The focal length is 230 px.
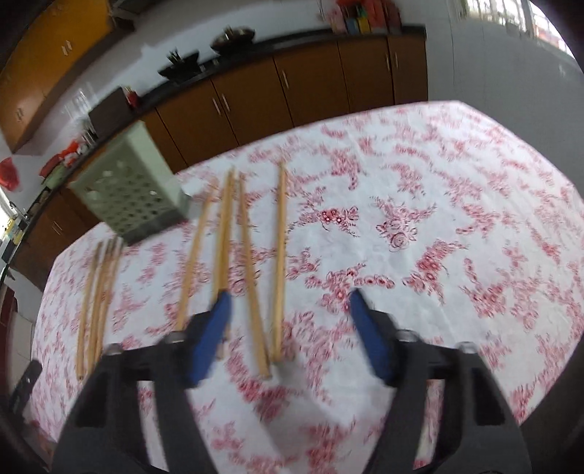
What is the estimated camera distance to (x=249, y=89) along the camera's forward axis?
3.549 ft

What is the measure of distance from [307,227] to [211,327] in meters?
0.148

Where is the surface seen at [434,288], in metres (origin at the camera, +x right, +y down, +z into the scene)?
(0.112, 0.039, 0.146)

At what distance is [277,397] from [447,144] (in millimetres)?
375

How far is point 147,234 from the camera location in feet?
0.925

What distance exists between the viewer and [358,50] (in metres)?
0.990

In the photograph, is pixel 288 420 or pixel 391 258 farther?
pixel 391 258

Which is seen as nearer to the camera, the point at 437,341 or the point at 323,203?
the point at 437,341

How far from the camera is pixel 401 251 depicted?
0.175 meters

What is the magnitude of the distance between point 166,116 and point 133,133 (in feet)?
3.927

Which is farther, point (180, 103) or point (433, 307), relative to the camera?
point (180, 103)

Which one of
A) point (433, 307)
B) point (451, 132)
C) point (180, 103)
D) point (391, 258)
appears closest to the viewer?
point (433, 307)

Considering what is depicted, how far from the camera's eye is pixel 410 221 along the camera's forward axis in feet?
0.631

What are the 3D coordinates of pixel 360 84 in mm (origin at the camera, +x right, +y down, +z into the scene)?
(458, -1011, 1174)

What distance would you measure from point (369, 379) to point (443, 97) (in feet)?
6.131

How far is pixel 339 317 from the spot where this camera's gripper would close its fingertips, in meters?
0.049

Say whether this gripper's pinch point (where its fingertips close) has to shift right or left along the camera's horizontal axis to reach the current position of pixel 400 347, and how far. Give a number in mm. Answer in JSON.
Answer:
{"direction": "right", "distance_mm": 40}

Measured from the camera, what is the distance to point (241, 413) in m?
0.123

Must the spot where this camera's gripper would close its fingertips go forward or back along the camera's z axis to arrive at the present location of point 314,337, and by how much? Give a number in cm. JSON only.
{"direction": "forward", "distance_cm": 2.2}

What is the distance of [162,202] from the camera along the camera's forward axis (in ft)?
0.837

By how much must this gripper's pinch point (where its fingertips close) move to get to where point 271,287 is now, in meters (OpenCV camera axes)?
(-0.018, 0.006, 0.057)

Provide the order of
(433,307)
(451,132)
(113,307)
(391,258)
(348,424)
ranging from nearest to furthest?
(348,424) < (433,307) < (391,258) < (113,307) < (451,132)

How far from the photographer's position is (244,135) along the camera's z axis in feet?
4.244

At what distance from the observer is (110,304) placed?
0.717 ft

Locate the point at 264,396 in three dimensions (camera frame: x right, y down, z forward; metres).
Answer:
(-0.019, 0.113, 0.130)

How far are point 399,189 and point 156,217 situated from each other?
0.307 metres

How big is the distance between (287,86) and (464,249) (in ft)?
4.404
